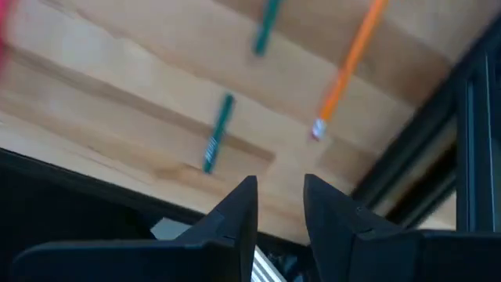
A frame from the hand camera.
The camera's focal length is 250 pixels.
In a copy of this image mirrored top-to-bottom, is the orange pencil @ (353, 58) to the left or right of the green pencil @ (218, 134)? Right
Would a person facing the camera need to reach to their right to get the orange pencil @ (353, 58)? No
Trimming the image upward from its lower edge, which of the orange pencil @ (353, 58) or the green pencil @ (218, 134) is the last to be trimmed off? The orange pencil
